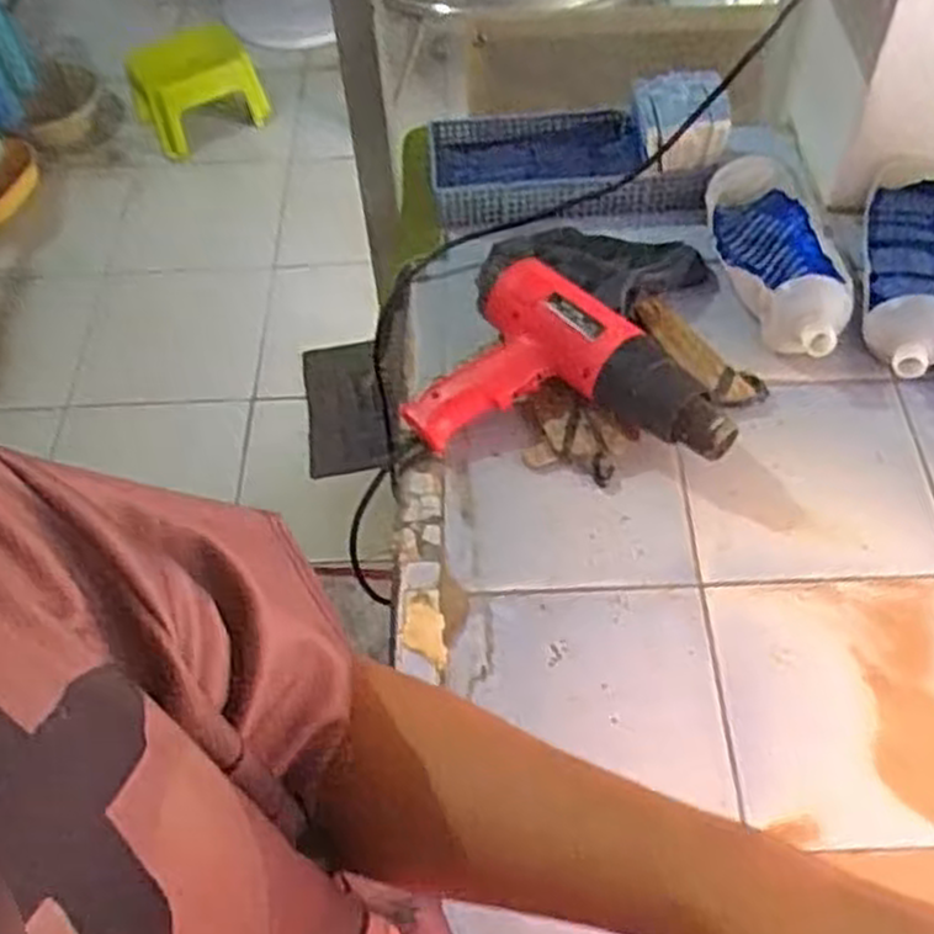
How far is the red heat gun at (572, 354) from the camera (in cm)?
82.9
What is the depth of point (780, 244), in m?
0.879
